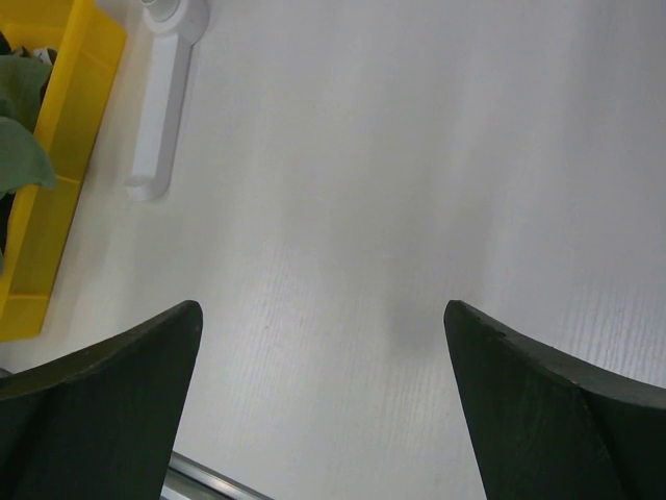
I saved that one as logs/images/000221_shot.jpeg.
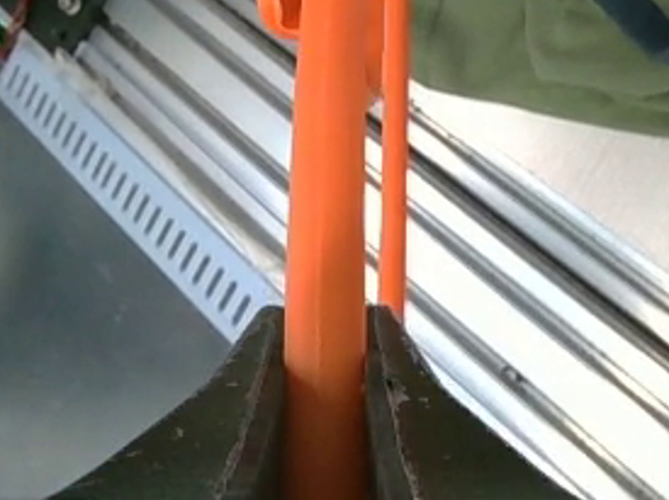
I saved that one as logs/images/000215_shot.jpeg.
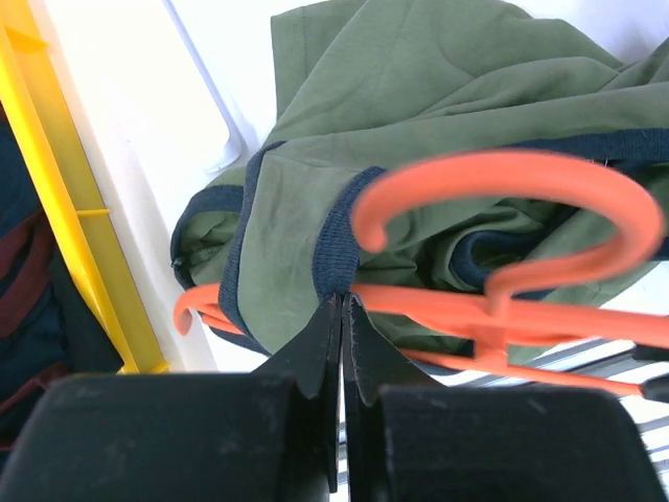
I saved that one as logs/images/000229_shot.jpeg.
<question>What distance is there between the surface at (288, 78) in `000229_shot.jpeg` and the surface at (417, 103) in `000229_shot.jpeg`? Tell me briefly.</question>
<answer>Looks like 9.8 centimetres.</answer>
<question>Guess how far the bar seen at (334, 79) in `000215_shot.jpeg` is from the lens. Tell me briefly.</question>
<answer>12.8 centimetres.</answer>
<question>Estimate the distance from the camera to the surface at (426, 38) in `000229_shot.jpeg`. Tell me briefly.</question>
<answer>22.7 centimetres or so.</answer>
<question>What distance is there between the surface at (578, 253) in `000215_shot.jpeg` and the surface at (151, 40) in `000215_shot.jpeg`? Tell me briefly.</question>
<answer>Roughly 27.1 centimetres in a straight line.</answer>
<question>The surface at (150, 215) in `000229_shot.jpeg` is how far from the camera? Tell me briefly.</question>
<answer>About 30.9 centimetres.</answer>
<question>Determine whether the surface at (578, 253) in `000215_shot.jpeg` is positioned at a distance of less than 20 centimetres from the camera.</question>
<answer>No.</answer>
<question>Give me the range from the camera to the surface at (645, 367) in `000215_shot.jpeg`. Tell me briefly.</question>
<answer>Close to 37.1 centimetres.</answer>
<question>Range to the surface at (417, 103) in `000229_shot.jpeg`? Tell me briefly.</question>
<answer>Its depth is about 23.4 centimetres.</answer>
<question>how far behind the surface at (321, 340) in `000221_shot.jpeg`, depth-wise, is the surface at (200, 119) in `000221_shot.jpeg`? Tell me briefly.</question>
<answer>My estimate is 7.1 centimetres.</answer>
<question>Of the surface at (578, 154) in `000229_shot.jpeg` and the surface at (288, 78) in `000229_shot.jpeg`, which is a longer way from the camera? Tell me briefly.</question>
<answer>The surface at (288, 78) in `000229_shot.jpeg` is further away.</answer>
